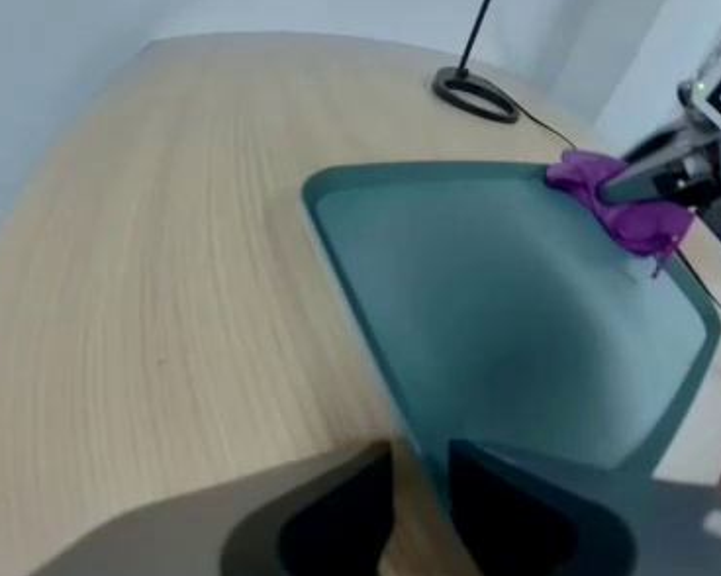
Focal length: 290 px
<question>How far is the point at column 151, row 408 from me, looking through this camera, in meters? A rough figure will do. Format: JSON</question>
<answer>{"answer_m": 0.09}</answer>
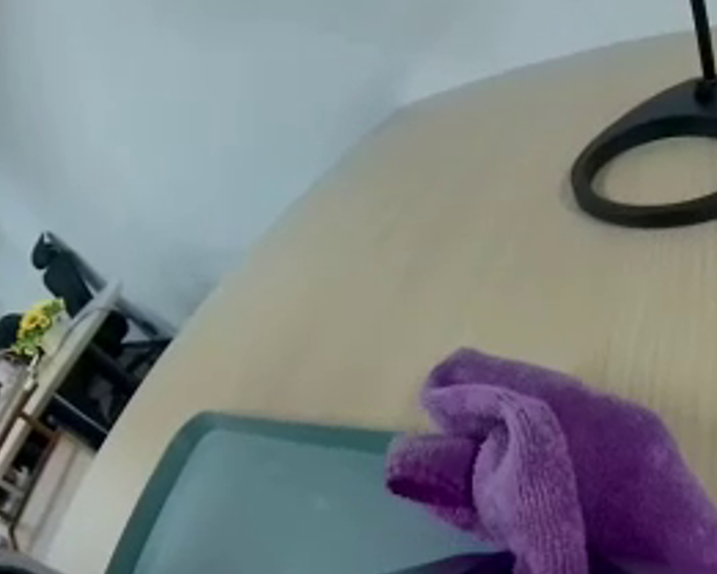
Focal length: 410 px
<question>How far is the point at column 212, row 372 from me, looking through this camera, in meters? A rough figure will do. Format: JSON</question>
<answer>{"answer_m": 0.39}</answer>
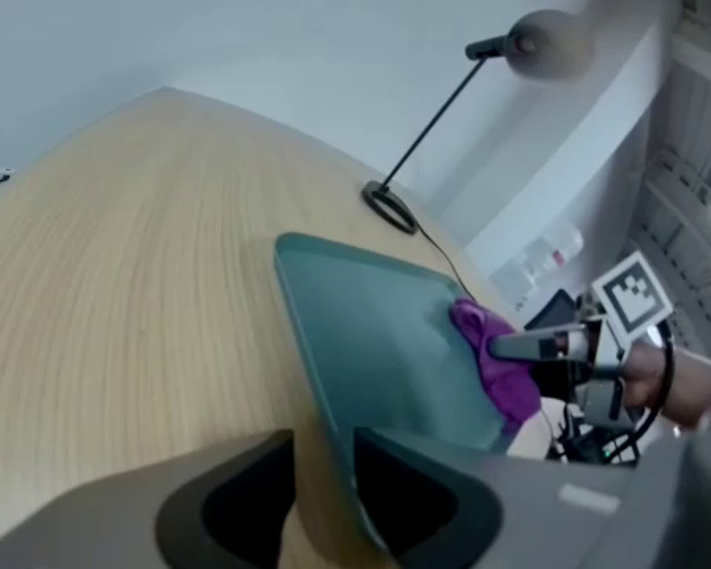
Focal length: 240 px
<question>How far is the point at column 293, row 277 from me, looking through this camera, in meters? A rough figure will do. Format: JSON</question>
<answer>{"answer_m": 0.18}</answer>
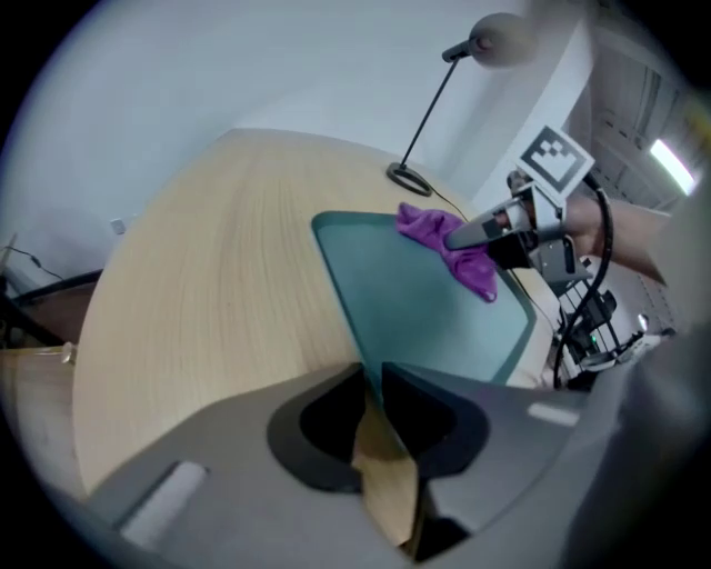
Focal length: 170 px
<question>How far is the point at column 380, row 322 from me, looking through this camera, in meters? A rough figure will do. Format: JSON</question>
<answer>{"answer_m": 0.14}</answer>
